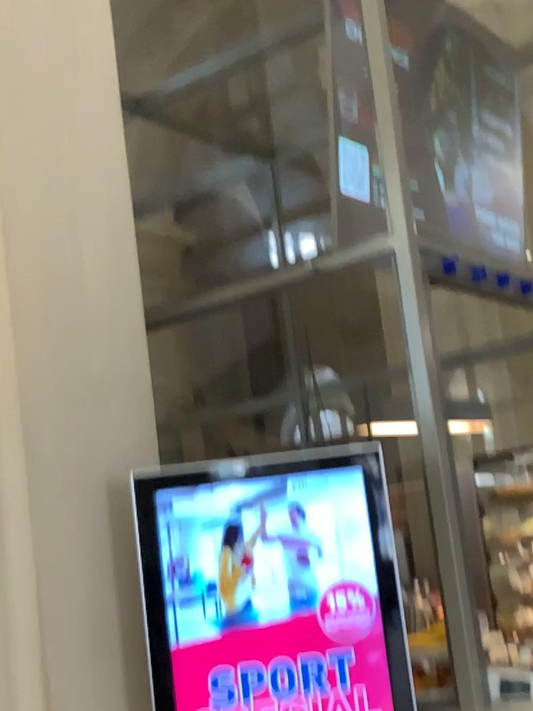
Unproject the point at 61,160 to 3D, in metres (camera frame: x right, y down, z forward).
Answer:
(-0.64, -0.61, 3.50)

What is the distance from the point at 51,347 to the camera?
3289mm

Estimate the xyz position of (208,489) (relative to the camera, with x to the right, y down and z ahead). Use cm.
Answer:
(-17, 39, 319)

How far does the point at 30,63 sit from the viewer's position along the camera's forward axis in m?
3.49

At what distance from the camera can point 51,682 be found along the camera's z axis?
3066 millimetres

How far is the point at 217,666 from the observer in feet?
10.1

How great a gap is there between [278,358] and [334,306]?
0.30 m

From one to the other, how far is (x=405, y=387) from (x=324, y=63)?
5.09 feet

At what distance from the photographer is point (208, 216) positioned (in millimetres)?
4503

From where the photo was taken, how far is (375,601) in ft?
10.3

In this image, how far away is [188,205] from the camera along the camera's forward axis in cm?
453

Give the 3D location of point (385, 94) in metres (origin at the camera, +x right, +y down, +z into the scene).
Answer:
(0.41, -0.90, 3.82)

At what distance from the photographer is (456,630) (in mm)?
3513

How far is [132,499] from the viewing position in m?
3.35
